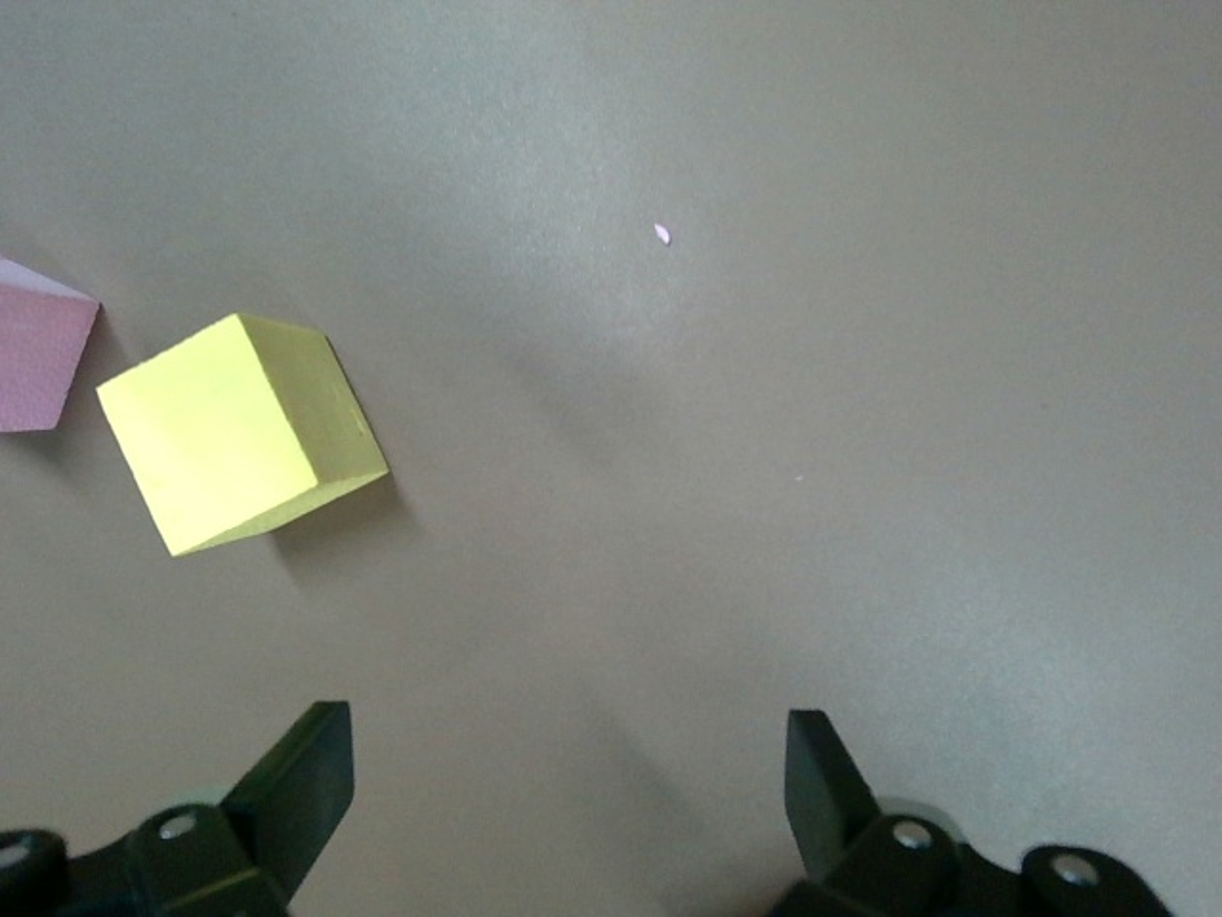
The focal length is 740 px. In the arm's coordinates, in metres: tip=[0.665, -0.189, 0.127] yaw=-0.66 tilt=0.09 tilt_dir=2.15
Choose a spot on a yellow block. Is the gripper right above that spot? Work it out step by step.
Yellow block: at (239, 428)
Going straight down, the gripper lands at: (619, 602)
Offset right in the image ≈ -0.121 m
Offset up in the image ≈ 0.072 m
Image right, in the arm's axes = (cos(yaw), sin(yaw)) = (cos(-0.66), sin(-0.66)) = (0.790, -0.613)
Image up, in the arm's axes = (-sin(yaw), cos(yaw)) = (0.613, 0.790)
Move = offset right × image right + offset up × image up = -0.121 × (0.790, -0.613) + 0.072 × (0.613, 0.790) = (-0.051, 0.131) m
Goal = tip + move = (0.665, -0.189) + (-0.051, 0.131) = (0.614, -0.058) m
Distance to move = √((-0.051)² + 0.131²) = 0.141 m
Lined up (within 0.02 m)? 0.141 ≥ 0.02, so no
